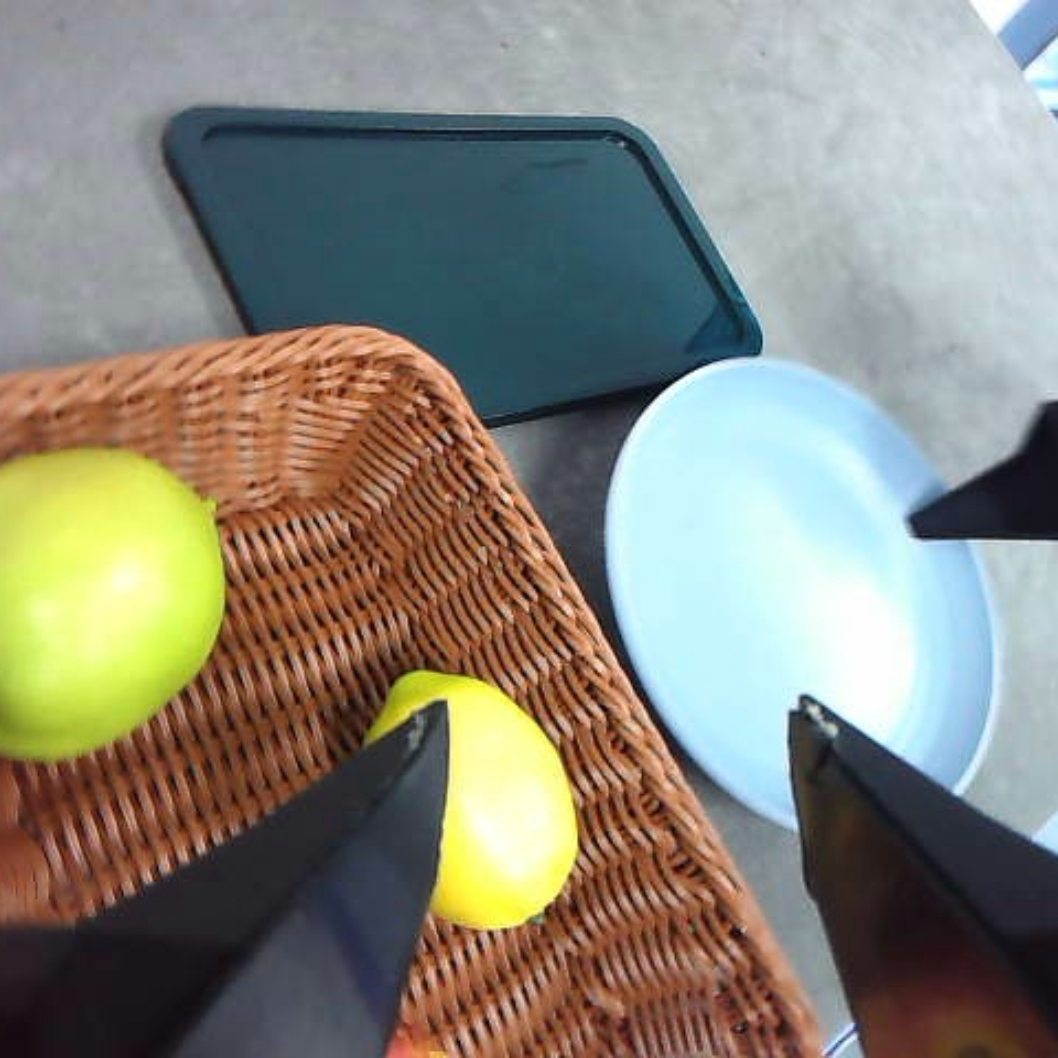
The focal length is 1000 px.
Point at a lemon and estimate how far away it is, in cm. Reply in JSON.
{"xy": [483, 807], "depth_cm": 28.0}
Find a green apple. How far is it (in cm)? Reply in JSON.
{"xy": [56, 598], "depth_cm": 23.5}
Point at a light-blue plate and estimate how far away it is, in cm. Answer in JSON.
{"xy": [781, 594], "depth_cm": 47.3}
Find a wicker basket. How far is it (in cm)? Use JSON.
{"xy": [186, 395], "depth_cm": 30.1}
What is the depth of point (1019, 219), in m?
0.80
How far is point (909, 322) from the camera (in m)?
0.65
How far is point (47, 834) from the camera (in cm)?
26.8
